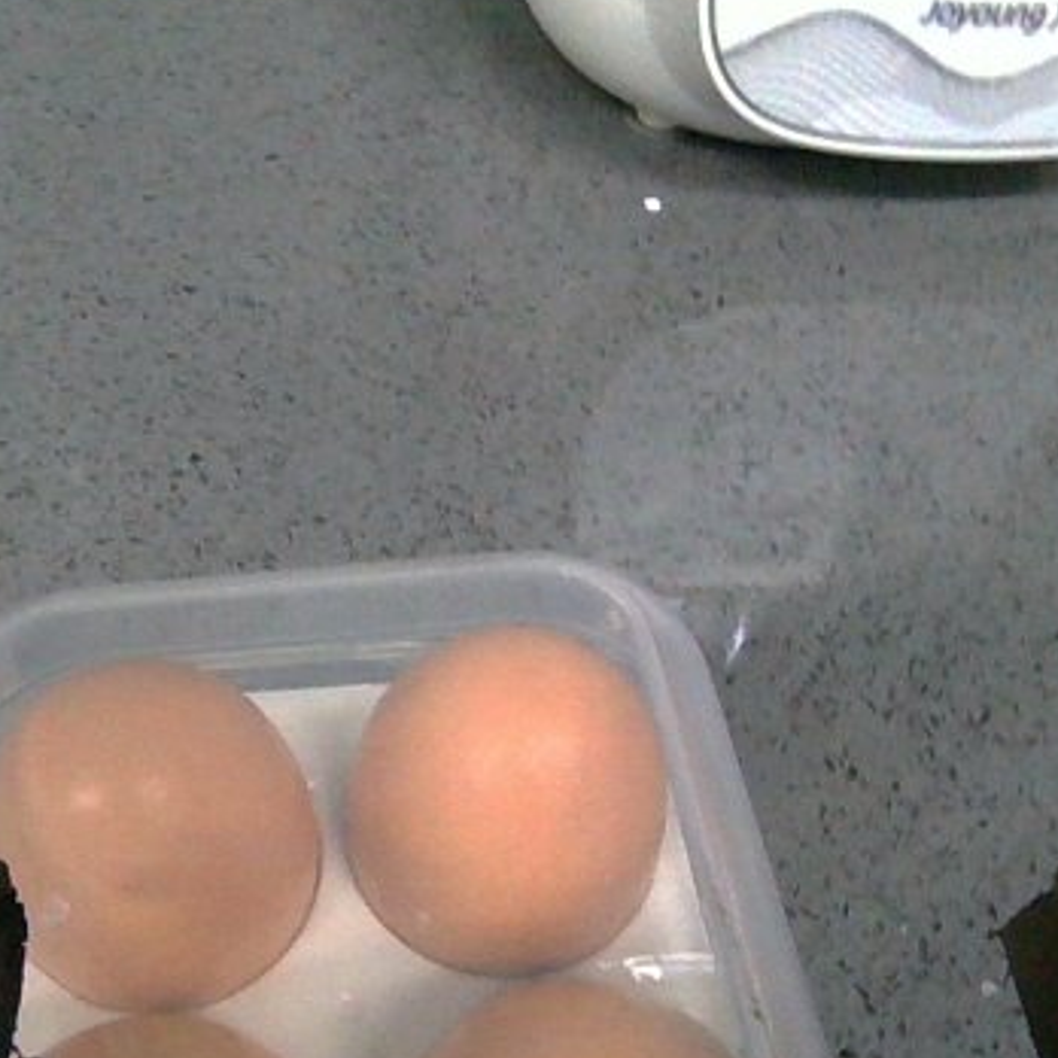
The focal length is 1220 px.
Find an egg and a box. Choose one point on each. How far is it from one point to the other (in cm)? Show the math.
Egg: pixel (150, 816), depth ≈ 13.3 cm
Box: pixel (354, 1013), depth ≈ 14.5 cm
Offset in the image plane ≈ 3.3 cm
Depth offset = 14.5 − 13.3 = 1.2 cm
Distance = √(offset in the image plane² + depth offset²) = √(3.3² + 1.2²) = 3.5 cm
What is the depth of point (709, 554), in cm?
24.3
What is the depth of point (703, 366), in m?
0.279
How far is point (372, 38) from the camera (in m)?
0.368
